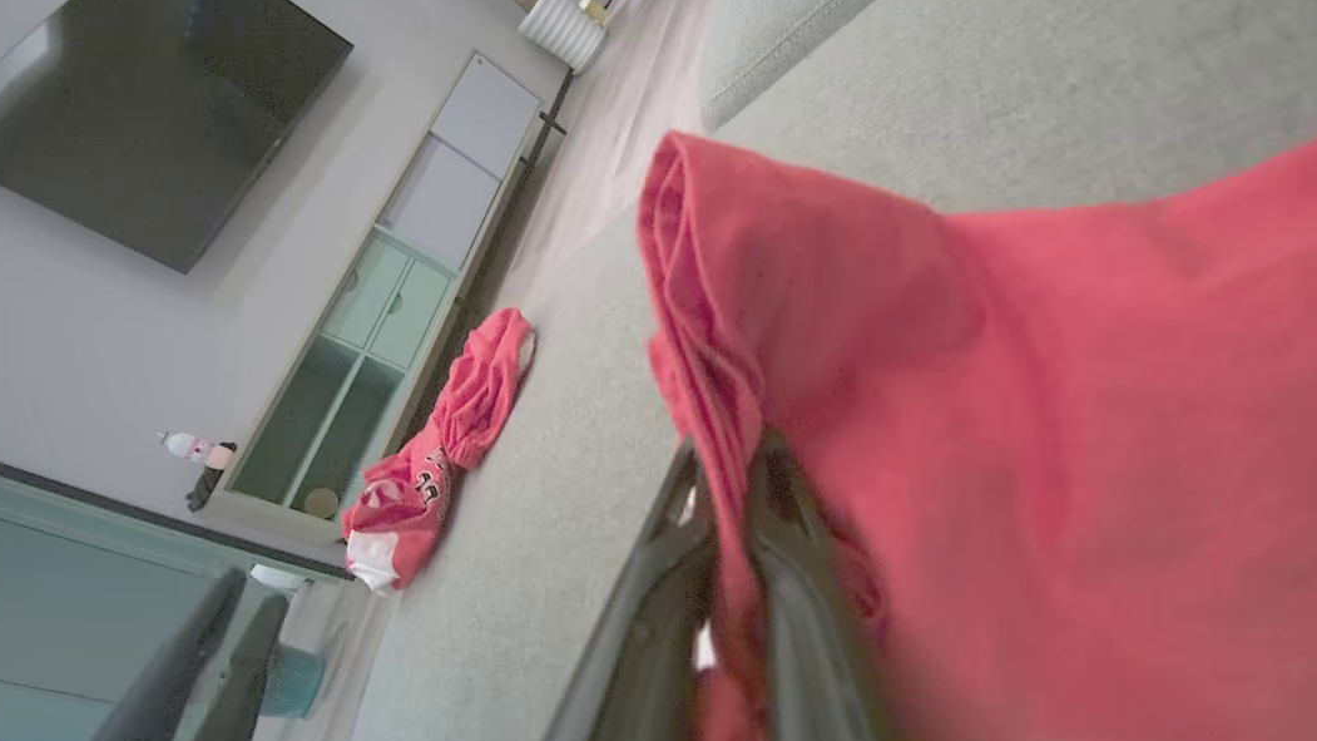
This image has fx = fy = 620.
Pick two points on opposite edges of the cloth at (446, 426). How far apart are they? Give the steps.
Real span ≈ 23.2 cm
Endpoints: (361, 580), (512, 308)
Apparent span = √((512 - 361)² + (580 - 308)²) = 311 px
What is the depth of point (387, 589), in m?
0.47
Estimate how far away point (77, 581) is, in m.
2.23
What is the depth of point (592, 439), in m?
0.31
